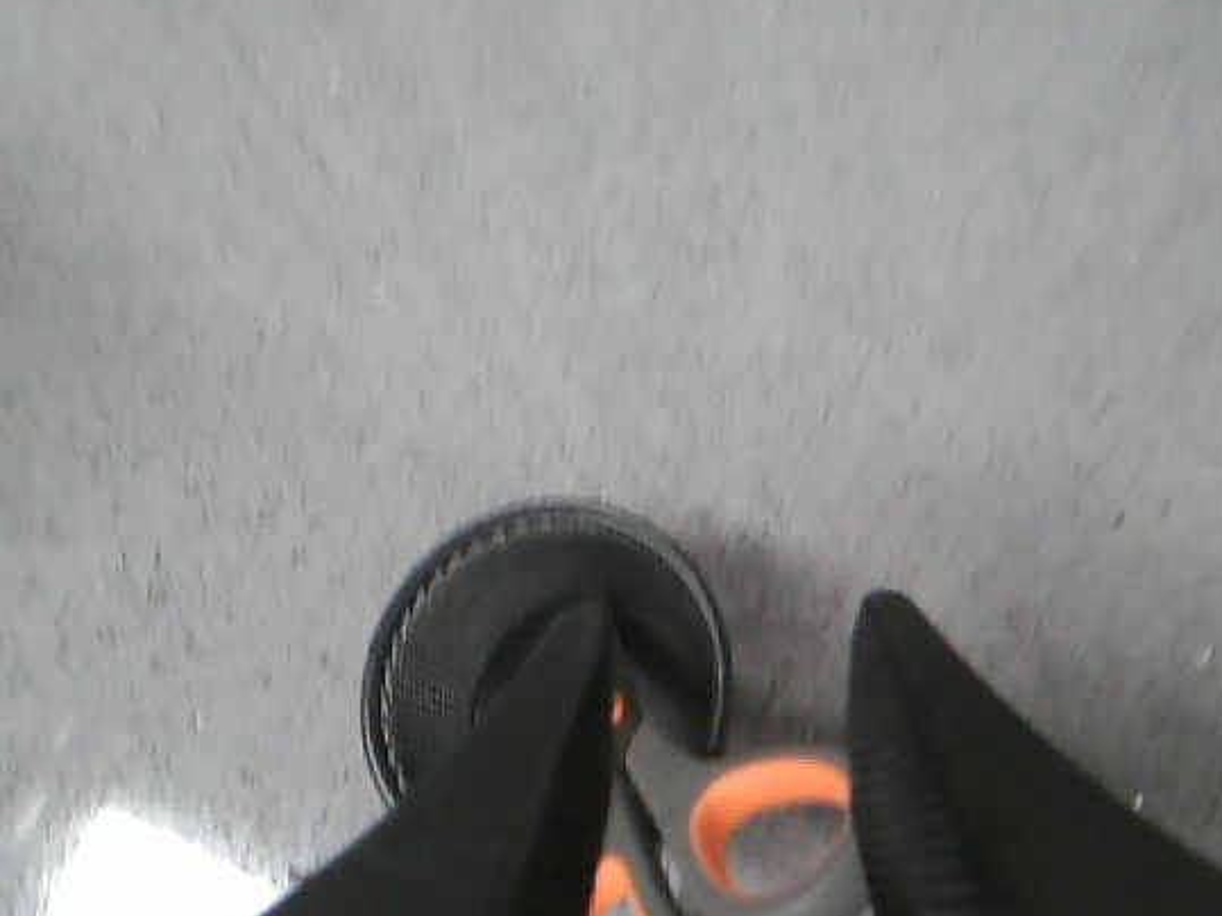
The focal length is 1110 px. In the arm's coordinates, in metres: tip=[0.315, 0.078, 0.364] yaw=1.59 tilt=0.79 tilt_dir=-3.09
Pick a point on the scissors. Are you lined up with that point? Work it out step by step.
Scissors: pixel (676, 803)
Spot straight below the gripper: (765, 792)
Error right in the image ≈ -0.018 m
Error up in the image ≈ -0.002 m
Image right, in the arm's axes = (cos(yaw), sin(yaw)) = (cos(1.59), sin(1.59)) = (-0.019, 1.000)
Image up, in the arm's axes = (-sin(yaw), cos(yaw)) = (-1.000, -0.019)
Move = error right × image right + error up × image up = -0.018 × (-0.019, 1.000) + (-0.002) × (-1.000, -0.019) = (0.002, -0.018) m
Target = tip + move = (0.315, 0.078) + (0.002, -0.018) = (0.317, 0.060) m
Length of the move = √(0.002² + (-0.018)²) = 0.018 m
Lined up (within 0.02 m)? 0.018 < 0.02, so yes
